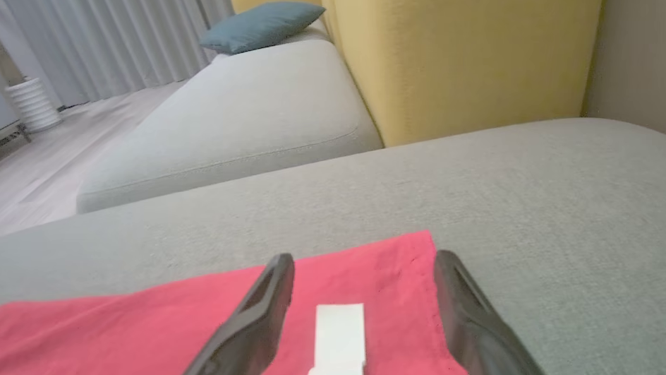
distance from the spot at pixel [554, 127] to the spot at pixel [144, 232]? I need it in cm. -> 46.2
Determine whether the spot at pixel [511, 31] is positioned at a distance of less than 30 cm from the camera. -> nope
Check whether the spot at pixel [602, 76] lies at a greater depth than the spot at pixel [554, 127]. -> yep
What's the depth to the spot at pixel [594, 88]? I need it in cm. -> 51.3
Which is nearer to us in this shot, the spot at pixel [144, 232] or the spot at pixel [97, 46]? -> spot at pixel [144, 232]
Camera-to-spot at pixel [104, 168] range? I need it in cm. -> 65.4
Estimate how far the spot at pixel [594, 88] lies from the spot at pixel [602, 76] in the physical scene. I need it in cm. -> 2.2
